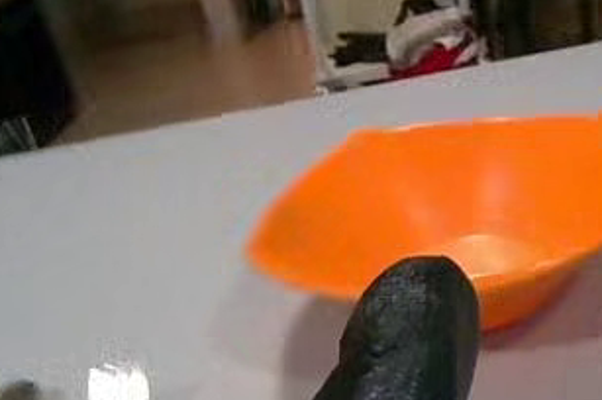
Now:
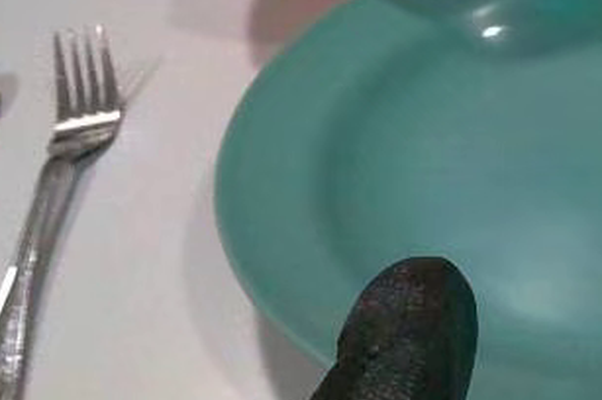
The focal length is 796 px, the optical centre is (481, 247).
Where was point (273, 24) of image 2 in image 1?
[303, 356]
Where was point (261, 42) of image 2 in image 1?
[289, 376]
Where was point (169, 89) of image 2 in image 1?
out of view
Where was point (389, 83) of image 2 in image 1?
out of view
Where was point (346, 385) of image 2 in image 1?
on the gripper
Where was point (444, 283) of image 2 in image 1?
on the gripper
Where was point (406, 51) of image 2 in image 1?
out of view
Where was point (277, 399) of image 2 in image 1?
out of view
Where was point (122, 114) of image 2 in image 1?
out of view
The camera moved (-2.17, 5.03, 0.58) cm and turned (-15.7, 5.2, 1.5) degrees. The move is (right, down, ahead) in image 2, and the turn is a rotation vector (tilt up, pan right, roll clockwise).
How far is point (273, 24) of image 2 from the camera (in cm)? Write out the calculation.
In image 1: (303, 356)
Lens distortion: small
With the camera's turn undone = (303, 356) rotated by (15.7, -5.2, -1.5) degrees = (225, 142)
Parallax in y = 142 − 24 = 118 px
Pixels from centre = 142 − 247 = -105 px
Depth = (focal length × move down − pixels from centre × move ahead) ÷ parallax = (796 × 5.03 − (-105) × 0.58) ÷ 118 = (4003.88 − (-60.9)) ÷ 118 = 4064.78 ÷ 118 = 34.4 cm
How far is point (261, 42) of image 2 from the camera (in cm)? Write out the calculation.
In image 1: (289, 376)
Lens distortion: small
With the camera's turn undone = (289, 376) rotated by (15.7, -5.2, -1.5) degrees = (213, 163)
Parallax in y = 163 − 42 = 121 px
Pixels from centre = 163 − 247 = -84 px
Depth = (focal length × move down − pixels from centre × move ahead) ÷ parallax = (796 × 5.03 − (-84) × 0.58) ÷ 121 = (4003.88 − (-48.72)) ÷ 121 = 4052.6 ÷ 121 = 33.5 cm
